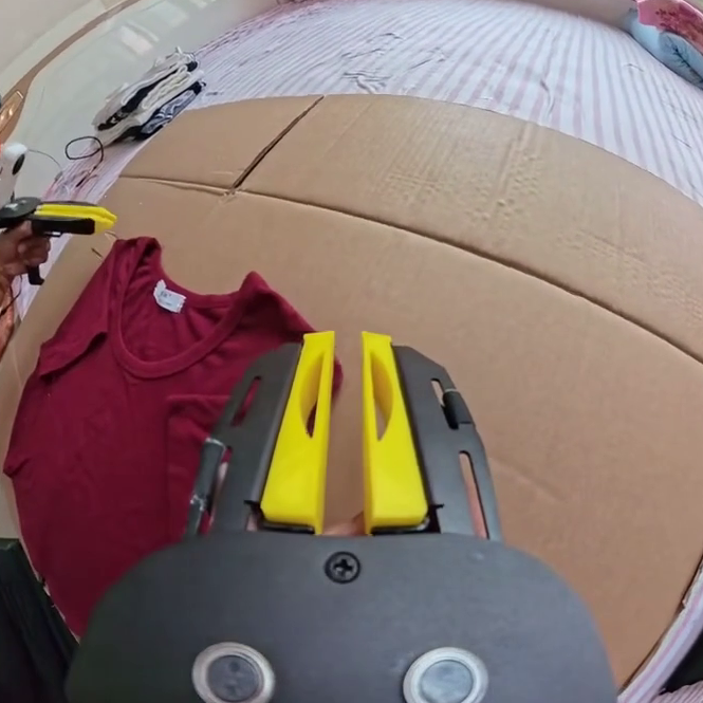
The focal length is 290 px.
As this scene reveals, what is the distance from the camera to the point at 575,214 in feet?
1.081

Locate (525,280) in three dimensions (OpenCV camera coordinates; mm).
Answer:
(214, -84, 319)

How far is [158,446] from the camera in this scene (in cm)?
34.3

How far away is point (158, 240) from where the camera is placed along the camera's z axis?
0.510 m

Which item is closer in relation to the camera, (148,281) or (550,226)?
(550,226)

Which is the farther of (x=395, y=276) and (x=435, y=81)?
(x=435, y=81)

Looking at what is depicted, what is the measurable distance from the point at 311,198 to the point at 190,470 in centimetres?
43.5

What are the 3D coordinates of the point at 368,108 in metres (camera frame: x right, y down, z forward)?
(0.040, -0.516, 0.502)

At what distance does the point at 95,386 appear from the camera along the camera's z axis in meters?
0.409

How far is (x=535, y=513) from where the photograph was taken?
0.240 m

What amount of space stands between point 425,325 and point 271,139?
0.548m

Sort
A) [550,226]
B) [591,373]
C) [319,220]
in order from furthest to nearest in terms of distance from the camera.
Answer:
[319,220], [550,226], [591,373]

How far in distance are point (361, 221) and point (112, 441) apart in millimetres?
513

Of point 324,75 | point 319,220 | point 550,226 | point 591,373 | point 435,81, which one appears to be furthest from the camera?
point 324,75

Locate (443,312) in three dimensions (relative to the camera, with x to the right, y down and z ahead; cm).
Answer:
(10.7, -4.5, 33.0)

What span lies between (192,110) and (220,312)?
1.006m

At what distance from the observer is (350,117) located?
50.2cm

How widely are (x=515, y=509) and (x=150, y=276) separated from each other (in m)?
0.651

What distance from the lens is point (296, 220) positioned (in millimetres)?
431

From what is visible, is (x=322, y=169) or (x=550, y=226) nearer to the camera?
(x=550, y=226)

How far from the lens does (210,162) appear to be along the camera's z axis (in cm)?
56.8

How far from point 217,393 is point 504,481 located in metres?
0.341

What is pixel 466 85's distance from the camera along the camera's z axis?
0.530 m
